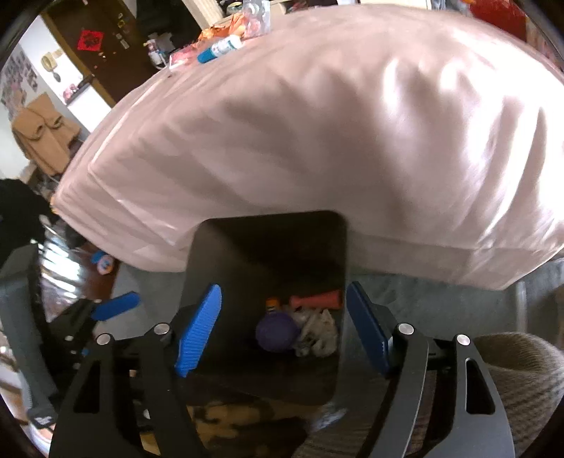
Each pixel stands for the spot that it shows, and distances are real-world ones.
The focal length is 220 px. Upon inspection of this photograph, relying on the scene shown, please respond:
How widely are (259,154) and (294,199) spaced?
66 mm

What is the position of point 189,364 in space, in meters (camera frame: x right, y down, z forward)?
(-0.037, 0.054, 0.071)

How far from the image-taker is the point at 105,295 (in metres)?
0.62

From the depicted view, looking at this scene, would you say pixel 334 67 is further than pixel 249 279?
No

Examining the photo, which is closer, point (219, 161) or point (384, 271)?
point (219, 161)

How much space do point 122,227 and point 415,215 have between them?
390 millimetres

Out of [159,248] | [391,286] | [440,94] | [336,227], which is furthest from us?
[391,286]

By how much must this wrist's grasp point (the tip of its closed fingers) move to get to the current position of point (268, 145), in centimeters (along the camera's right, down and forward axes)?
(-0.9, -9.1, 0.1)

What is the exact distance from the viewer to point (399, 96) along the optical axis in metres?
0.08

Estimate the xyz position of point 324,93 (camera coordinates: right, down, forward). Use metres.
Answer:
(0.021, -0.067, 0.088)

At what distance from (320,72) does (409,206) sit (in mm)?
117

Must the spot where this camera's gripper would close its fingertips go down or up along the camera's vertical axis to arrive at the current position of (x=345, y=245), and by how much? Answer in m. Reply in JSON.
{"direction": "up", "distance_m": 0.024}

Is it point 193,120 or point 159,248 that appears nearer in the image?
point 193,120

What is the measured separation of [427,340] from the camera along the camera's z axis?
64 millimetres

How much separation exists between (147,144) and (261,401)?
0.35 metres

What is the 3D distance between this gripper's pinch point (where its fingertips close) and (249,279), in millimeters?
238

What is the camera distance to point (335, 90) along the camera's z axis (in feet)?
0.28

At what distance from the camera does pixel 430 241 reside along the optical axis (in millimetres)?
177

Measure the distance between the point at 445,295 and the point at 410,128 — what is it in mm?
379

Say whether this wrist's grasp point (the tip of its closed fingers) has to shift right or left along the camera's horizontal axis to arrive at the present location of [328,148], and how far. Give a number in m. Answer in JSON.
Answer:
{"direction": "right", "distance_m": 0.027}

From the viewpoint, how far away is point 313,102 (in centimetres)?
9.4

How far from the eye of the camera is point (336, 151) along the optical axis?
12.2 cm

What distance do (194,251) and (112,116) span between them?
426mm

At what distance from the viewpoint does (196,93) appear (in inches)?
4.54

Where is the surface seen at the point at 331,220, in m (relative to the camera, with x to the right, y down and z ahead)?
(0.051, -0.011, 0.213)

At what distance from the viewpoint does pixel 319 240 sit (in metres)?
0.22

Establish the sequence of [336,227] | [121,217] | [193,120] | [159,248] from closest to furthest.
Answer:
[193,120] → [336,227] → [121,217] → [159,248]
